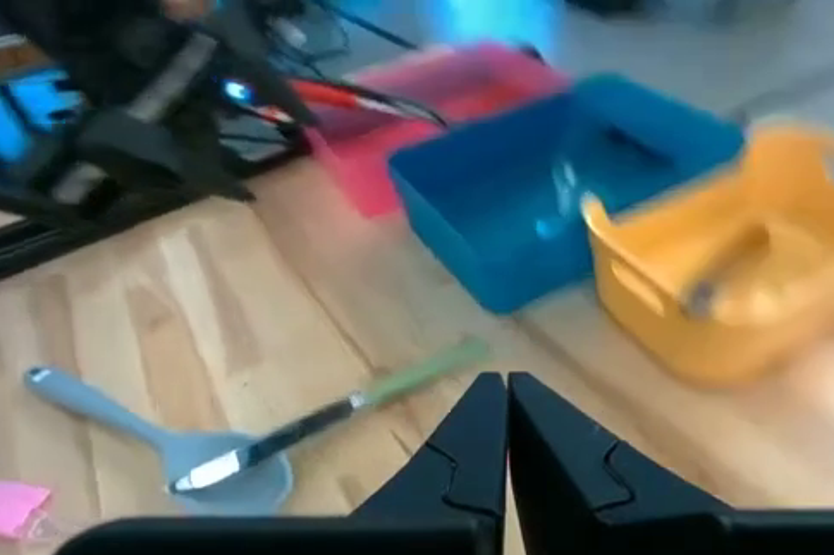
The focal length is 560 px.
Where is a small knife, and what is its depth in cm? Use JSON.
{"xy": [466, 353], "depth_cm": 39.3}
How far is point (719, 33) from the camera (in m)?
2.827
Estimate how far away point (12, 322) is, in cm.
49.3
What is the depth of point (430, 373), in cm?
38.2
